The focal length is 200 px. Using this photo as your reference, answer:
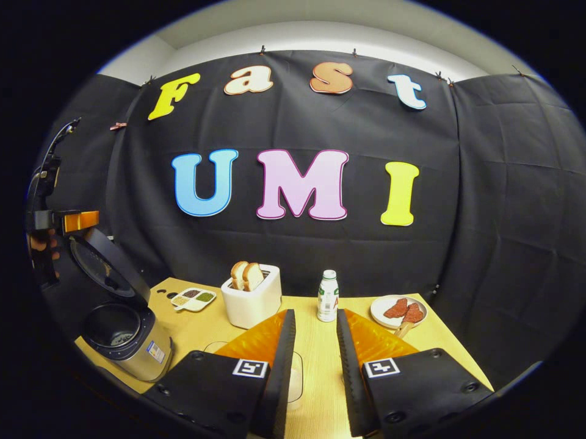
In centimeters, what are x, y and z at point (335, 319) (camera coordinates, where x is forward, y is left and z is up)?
(55.5, -13.2, -37.5)

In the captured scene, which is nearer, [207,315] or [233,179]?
[207,315]

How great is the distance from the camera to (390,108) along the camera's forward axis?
679 millimetres

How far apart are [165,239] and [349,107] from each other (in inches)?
42.37

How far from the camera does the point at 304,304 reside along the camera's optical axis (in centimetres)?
66.5

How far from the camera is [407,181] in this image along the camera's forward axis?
0.721 meters

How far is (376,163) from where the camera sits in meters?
0.721

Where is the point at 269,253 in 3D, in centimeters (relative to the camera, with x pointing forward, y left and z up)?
(79.2, 9.9, -15.8)

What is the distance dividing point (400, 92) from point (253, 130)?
758 mm

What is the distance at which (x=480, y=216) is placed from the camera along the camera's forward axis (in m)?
0.572

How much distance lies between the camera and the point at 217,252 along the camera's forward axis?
799 millimetres

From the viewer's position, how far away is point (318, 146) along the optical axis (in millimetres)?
724

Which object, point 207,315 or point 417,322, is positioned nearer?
point 417,322

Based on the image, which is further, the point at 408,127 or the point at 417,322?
the point at 408,127

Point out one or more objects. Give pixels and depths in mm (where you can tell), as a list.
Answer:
- table [315, 360]: 371 mm
- rice cooker [129, 342]

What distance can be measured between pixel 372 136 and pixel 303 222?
1.679ft

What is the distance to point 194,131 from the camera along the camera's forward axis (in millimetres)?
726

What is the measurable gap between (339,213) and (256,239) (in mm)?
357
